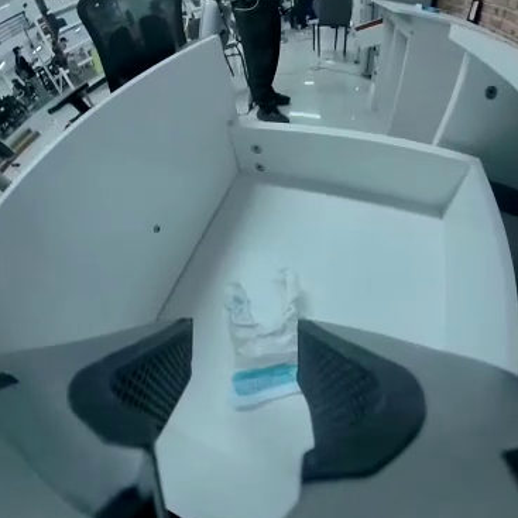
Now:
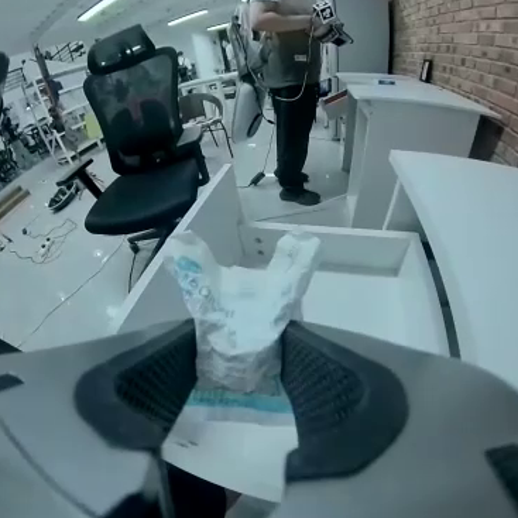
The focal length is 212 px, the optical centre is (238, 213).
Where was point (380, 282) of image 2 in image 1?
[419, 223]
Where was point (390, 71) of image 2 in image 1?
[433, 6]
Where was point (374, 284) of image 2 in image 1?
[412, 223]
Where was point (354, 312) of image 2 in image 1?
[382, 258]
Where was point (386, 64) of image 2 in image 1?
out of view
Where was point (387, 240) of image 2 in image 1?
[438, 160]
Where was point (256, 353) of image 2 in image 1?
moved
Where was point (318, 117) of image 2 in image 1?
[348, 53]
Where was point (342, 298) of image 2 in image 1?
[366, 236]
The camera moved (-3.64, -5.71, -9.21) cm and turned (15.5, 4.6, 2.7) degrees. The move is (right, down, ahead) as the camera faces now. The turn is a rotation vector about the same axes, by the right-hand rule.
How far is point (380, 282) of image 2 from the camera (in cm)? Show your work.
In image 1: (419, 223)
Lens distortion: too large to triangulate
Depth ≈ 30.7 cm
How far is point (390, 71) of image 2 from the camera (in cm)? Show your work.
In image 1: (433, 6)
Lens distortion: too large to triangulate
Depth ≈ 156.2 cm
